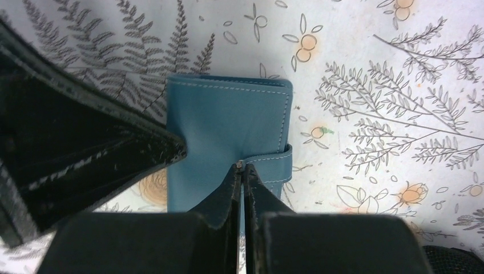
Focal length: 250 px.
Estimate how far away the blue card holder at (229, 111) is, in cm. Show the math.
Physical span ≈ 6.3 cm
Edge pixels: (186, 143), (287, 143)
Span in the image = 287 - 186 = 101 px
Depth = focal length · physical span / span in the image = 250 · 6.3 / 101 = 15.6 cm
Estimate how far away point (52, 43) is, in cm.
14.8
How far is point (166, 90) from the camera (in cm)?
14.5
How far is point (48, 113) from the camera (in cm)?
9.2
